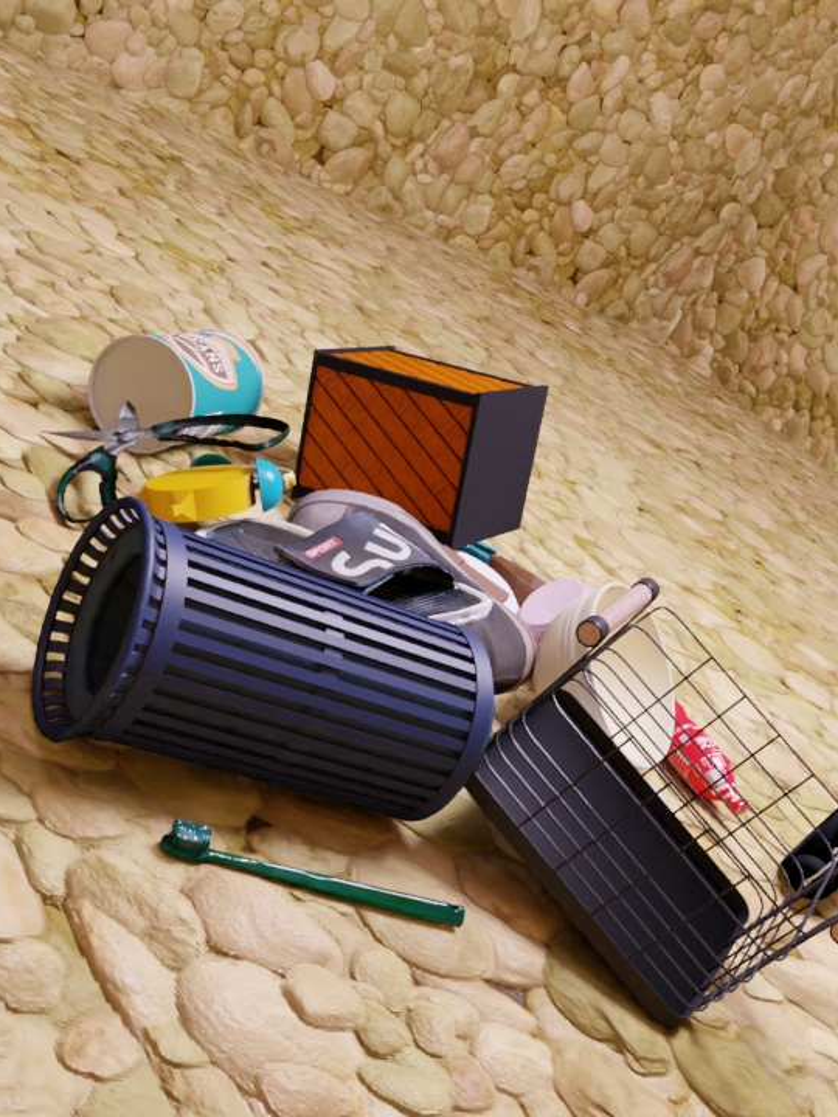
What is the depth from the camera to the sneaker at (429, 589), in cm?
110.5
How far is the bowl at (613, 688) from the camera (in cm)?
115.1
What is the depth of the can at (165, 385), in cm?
126.0
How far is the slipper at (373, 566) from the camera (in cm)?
102.3
